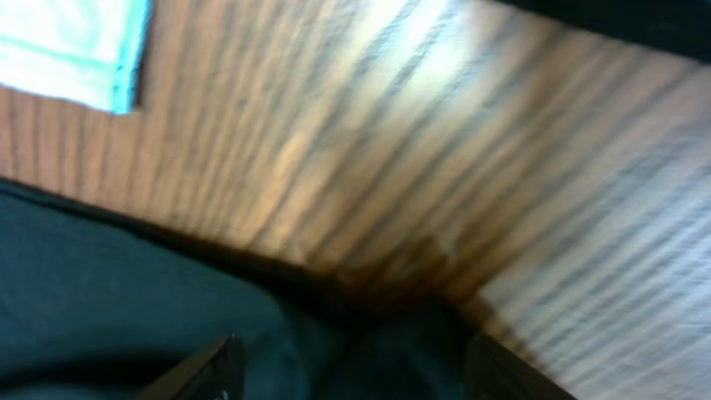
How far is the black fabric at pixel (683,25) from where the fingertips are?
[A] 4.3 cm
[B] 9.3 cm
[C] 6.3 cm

[B] 9.3 cm

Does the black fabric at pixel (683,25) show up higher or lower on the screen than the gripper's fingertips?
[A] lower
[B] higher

[B] higher

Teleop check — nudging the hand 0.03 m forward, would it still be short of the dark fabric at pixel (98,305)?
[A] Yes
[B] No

[A] Yes

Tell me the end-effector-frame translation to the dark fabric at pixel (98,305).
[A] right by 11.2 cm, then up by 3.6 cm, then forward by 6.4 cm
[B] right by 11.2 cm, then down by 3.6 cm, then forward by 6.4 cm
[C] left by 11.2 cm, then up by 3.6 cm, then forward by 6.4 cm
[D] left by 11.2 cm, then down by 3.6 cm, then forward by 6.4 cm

[D] left by 11.2 cm, then down by 3.6 cm, then forward by 6.4 cm

